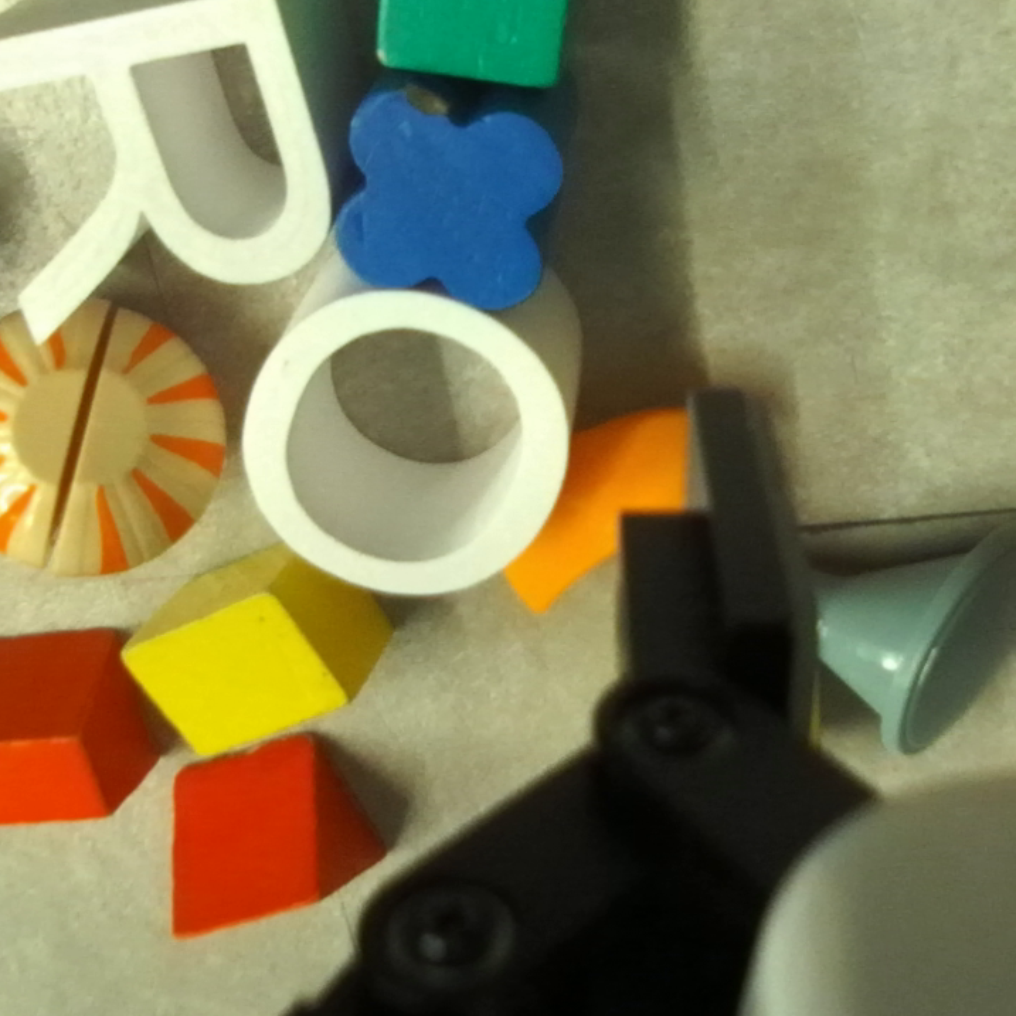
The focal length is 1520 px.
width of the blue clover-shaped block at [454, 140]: 3.3 cm
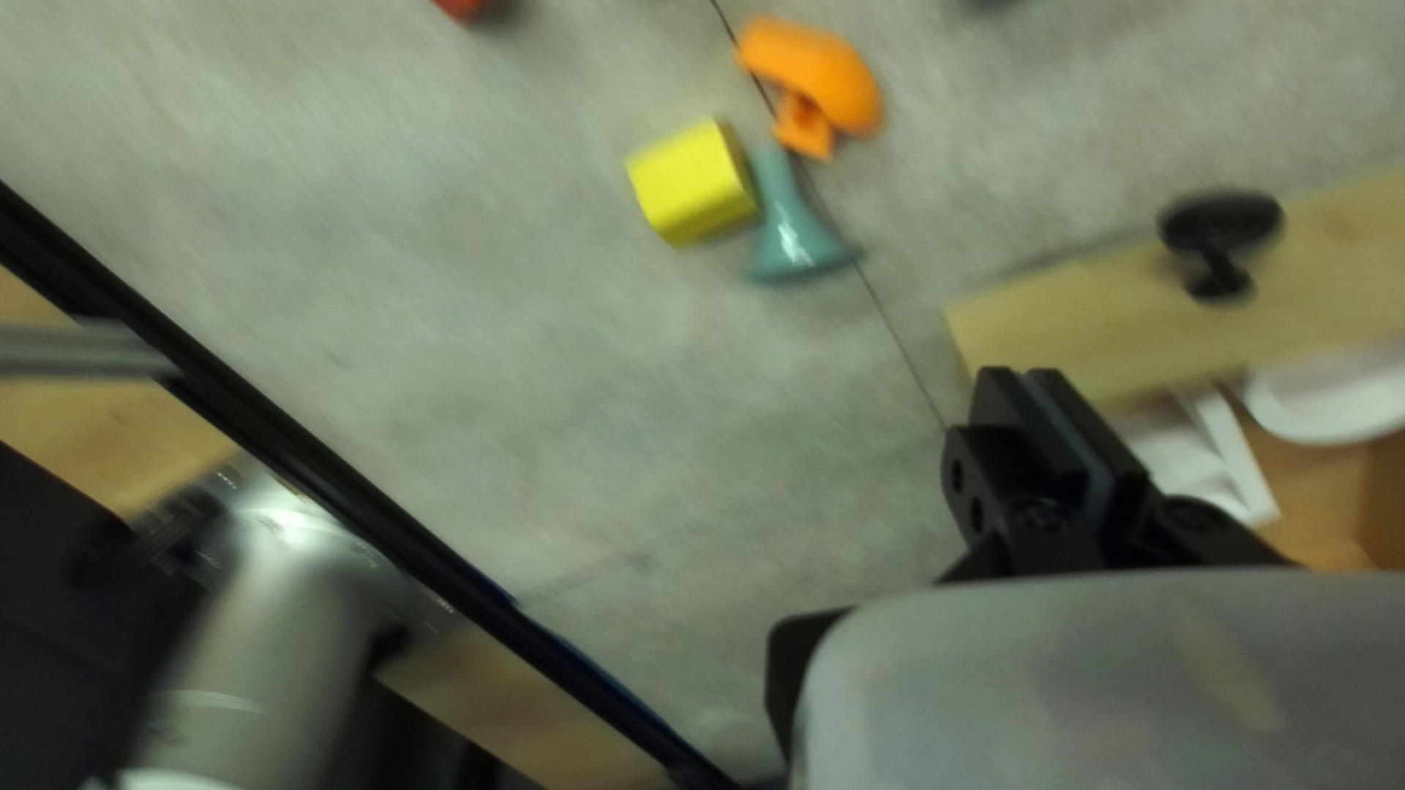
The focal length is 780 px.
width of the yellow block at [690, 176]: 4.3 cm
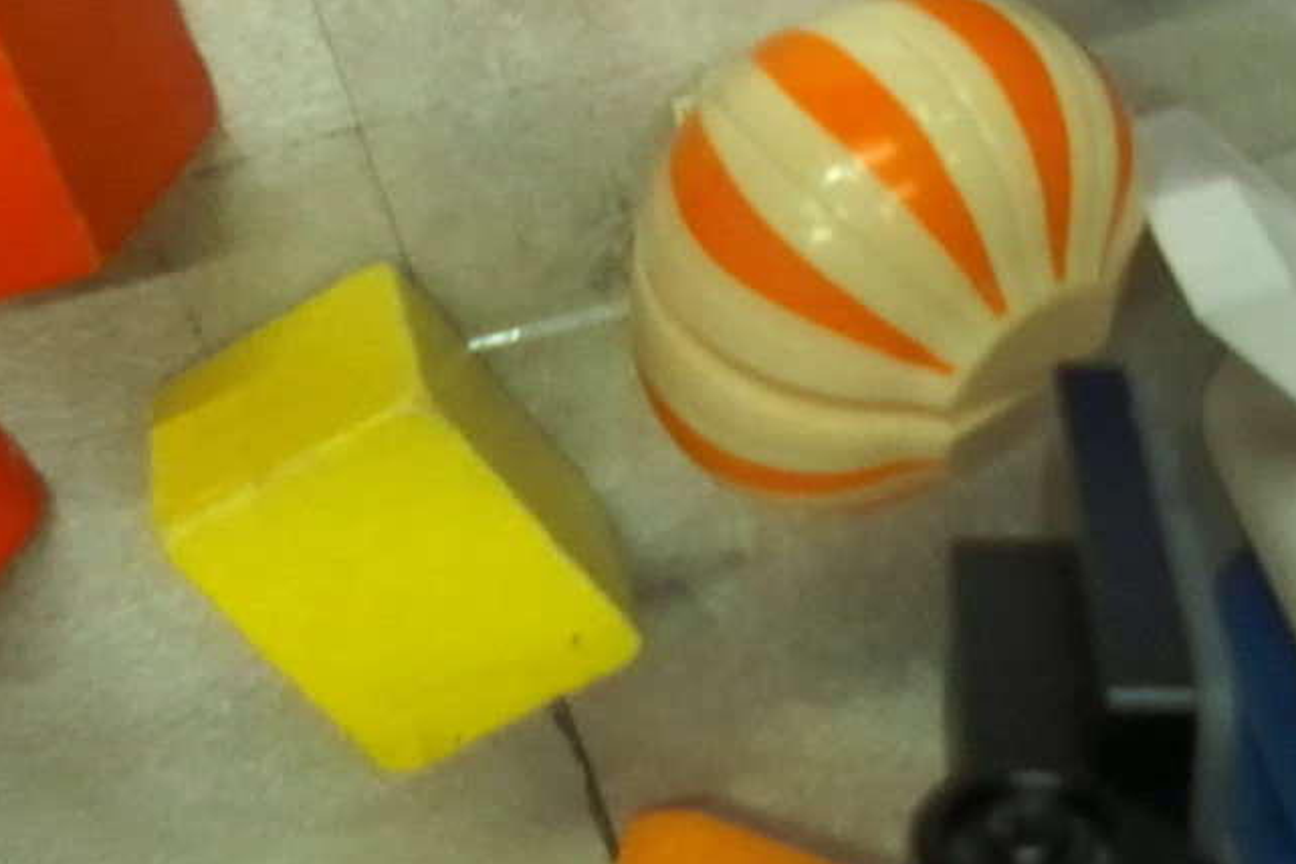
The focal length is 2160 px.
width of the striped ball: 5.3 cm
